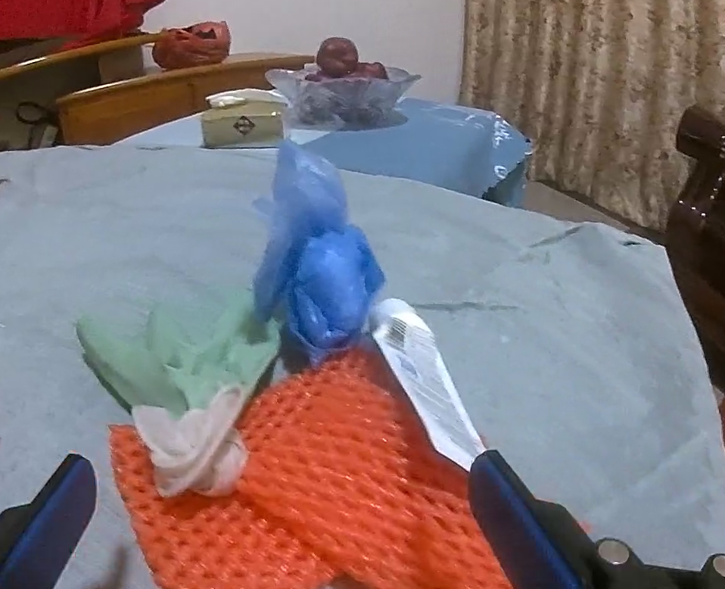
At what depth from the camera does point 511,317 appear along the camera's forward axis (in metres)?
0.291

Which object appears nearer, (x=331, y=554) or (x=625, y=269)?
(x=331, y=554)

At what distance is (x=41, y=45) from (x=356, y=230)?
4.583ft

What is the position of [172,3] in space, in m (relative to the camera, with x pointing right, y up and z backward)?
(-0.647, 1.106, -1.383)

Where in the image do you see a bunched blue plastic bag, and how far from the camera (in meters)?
[319, 277], 0.219 meters

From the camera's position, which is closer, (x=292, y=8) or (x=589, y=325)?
(x=589, y=325)

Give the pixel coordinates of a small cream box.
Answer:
(243,122)

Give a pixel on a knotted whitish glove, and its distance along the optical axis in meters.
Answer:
(199, 451), 0.134 meters

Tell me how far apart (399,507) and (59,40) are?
1460 millimetres

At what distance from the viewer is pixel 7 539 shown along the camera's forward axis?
0.059 m

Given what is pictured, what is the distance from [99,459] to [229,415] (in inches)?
3.60

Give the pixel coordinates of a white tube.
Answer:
(424, 382)

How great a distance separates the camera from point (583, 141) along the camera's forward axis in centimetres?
197.3

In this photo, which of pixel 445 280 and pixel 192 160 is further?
pixel 192 160

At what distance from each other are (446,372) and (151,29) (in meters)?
1.732

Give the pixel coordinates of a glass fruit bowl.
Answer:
(342, 91)

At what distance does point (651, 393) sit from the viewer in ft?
0.742

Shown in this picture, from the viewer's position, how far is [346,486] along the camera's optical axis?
0.151 meters

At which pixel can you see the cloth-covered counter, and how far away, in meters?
(547, 351), 0.262 meters

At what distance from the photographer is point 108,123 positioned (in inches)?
43.85

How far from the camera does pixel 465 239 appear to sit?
1.241ft

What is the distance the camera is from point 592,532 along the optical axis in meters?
0.159

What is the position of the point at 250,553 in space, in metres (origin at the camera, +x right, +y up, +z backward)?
(-0.034, -0.086, -0.134)
